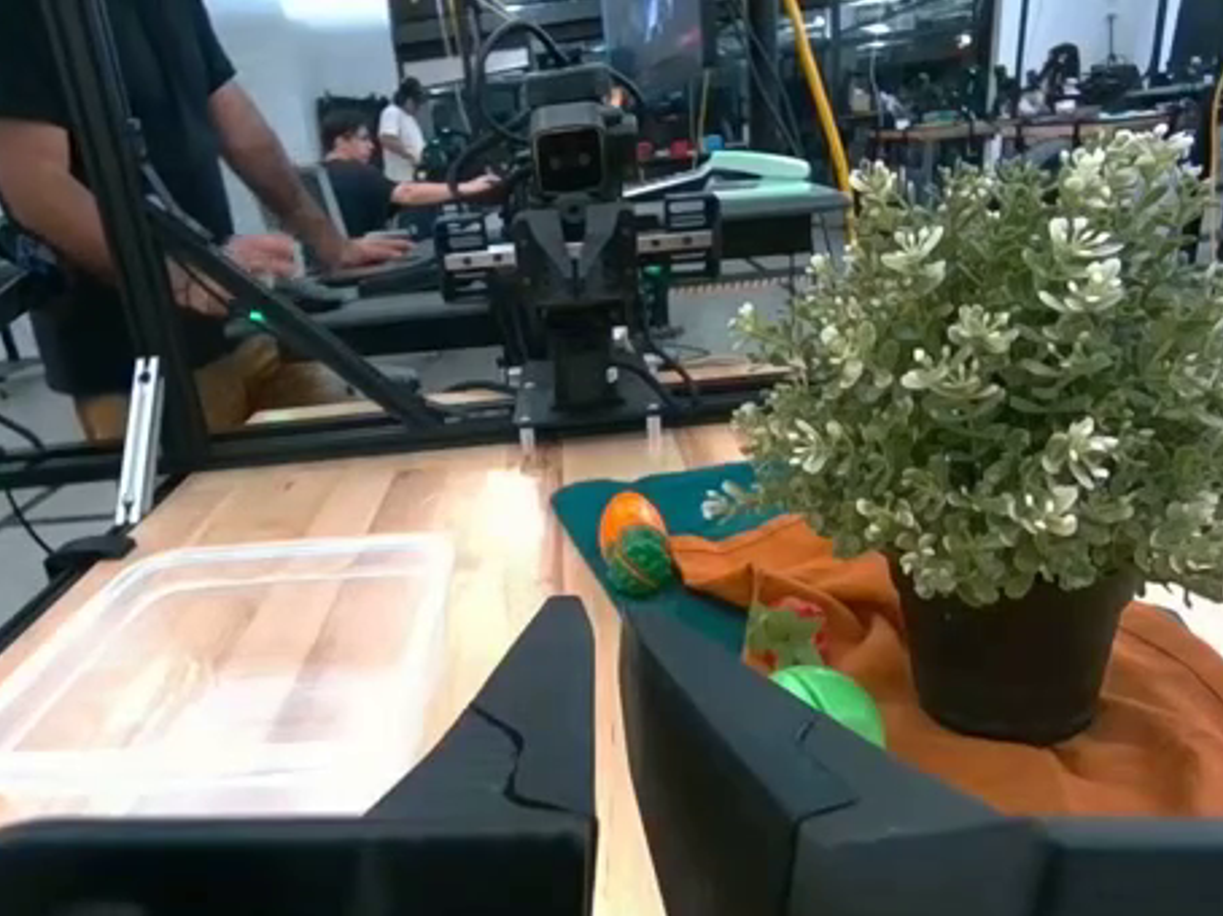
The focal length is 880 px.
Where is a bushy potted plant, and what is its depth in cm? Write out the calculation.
Position in the image: (1038, 427)
Edges: (857, 174), (1213, 596)
Size in pixels = sqrt((1213 - 857)^2 + (596 - 174)^2) = 552 px
Real size ≈ 17.3 cm
Distance = focal length * real size / size in pixels = 880 * 17.3 / 552 = 27.6 cm
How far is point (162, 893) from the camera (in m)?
0.036
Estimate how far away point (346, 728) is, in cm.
40.6
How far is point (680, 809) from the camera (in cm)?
7.9
